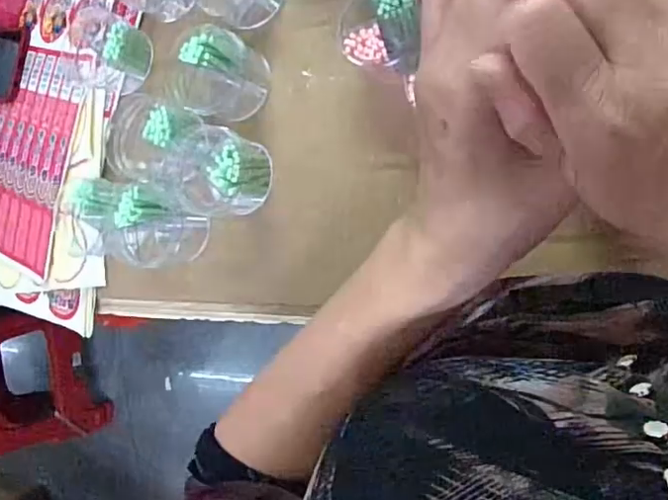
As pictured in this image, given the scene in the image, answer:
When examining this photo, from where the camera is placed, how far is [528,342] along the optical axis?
28.6 centimetres

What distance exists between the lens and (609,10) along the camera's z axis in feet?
0.49

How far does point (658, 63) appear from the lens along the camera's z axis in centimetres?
14.8

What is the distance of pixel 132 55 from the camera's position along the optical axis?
521 mm

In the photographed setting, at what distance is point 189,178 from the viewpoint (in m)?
0.45

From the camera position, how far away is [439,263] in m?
0.24
